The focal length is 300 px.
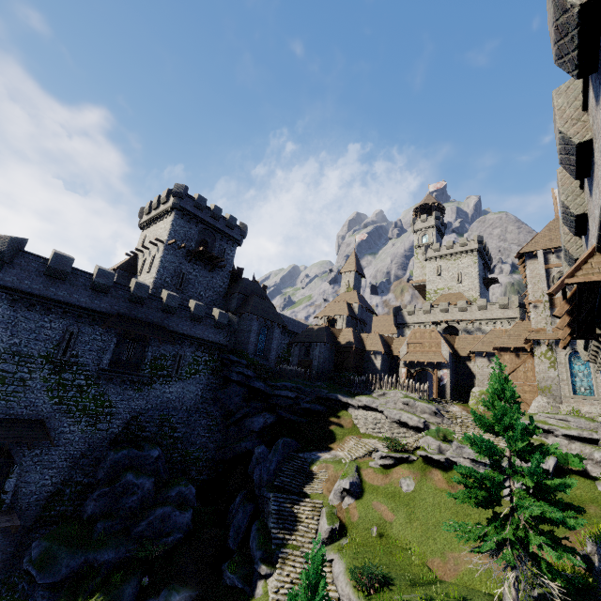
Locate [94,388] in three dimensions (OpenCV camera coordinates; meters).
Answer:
(-16.71, 7.12, 24.36)

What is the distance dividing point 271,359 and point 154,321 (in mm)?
15870

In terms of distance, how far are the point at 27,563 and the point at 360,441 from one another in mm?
25854

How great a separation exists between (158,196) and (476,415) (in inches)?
1673

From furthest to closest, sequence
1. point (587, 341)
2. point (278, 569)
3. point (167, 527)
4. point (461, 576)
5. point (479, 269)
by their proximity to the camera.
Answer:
point (479, 269) → point (167, 527) → point (278, 569) → point (461, 576) → point (587, 341)

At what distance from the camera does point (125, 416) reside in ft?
84.8

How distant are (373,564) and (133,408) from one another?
21.8 metres

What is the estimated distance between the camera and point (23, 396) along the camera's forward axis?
2112 cm

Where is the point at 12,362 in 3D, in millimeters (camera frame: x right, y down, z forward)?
(-20009, 4341, 20891)

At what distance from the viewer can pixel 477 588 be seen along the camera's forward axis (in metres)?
15.3

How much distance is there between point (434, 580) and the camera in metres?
15.8

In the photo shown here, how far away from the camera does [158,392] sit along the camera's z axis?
92.4 feet

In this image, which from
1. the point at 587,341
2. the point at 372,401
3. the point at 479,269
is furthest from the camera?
the point at 479,269

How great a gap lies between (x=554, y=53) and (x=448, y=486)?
24.6 m

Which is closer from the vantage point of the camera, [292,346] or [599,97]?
[599,97]

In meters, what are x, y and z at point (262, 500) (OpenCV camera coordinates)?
(-3.27, 17.16, 25.84)

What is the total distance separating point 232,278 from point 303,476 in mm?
27787

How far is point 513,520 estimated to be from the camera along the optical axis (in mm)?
11727

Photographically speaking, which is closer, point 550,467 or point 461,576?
point 461,576

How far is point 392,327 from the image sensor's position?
68000 millimetres

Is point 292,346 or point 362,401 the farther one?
point 292,346

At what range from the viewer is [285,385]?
3550cm

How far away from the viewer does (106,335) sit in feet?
83.3
